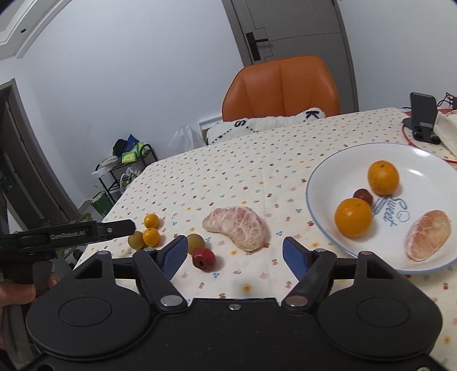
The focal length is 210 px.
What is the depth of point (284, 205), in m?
0.273
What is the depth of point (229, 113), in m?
0.839
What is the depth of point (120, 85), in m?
1.562
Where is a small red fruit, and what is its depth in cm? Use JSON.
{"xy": [203, 258], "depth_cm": 21.2}
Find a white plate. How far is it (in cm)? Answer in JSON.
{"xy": [323, 183], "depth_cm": 23.8}
